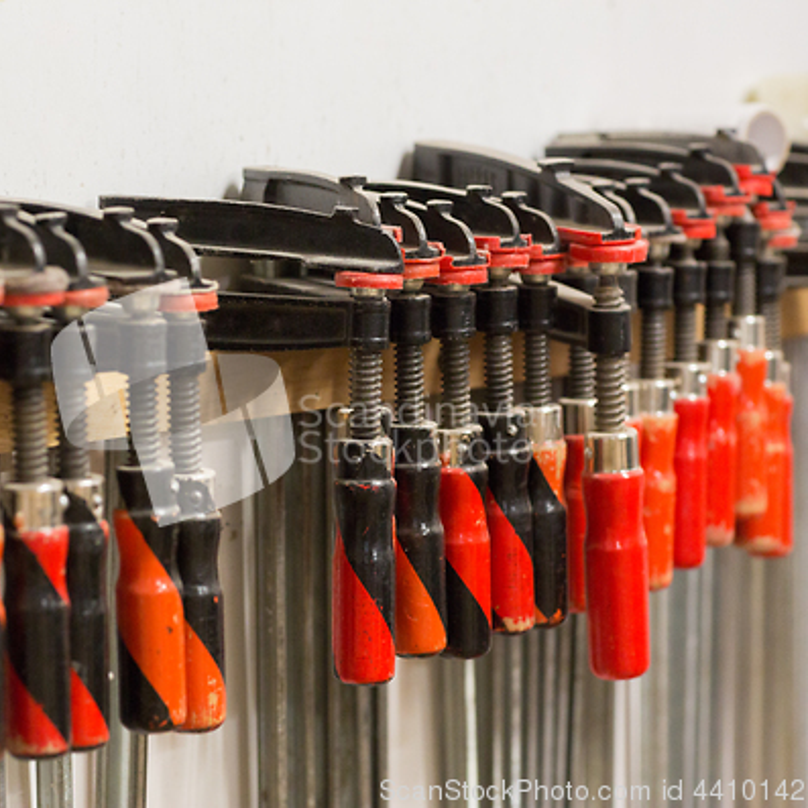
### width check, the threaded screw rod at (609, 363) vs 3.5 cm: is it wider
No.

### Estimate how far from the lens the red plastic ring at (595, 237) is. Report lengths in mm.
932

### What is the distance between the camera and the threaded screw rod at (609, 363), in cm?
95.1

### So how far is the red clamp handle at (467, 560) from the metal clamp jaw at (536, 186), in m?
0.223

